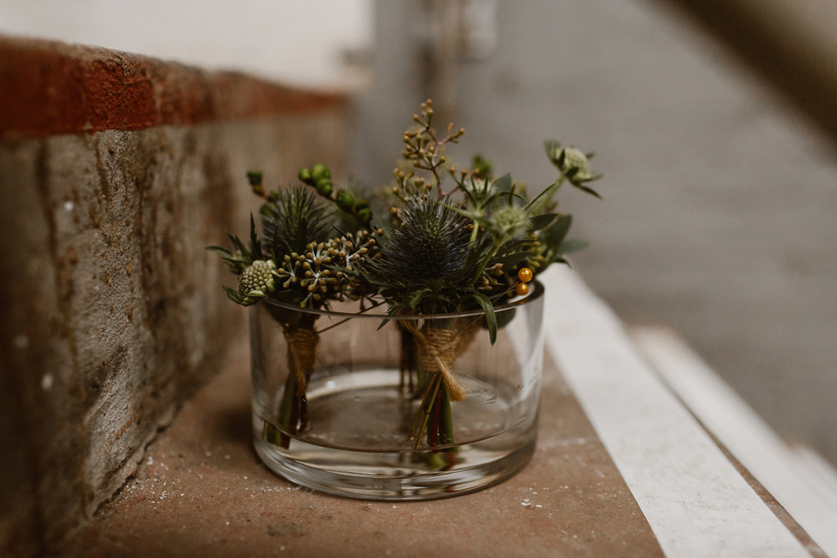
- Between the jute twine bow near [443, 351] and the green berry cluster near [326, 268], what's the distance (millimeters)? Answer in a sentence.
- From the jute twine bow near [443, 351] to the green berry cluster near [326, 268] it is 58 mm.
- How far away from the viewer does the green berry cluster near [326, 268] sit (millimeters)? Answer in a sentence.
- By my estimate, the green berry cluster near [326, 268] is 332 mm from the camera.
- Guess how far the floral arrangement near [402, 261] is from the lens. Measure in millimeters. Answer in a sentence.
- The floral arrangement near [402, 261] lies at roughly 321 mm from the camera.
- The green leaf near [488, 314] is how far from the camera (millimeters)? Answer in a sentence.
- The distance between the lens and the green leaf near [488, 314] is 312 mm.
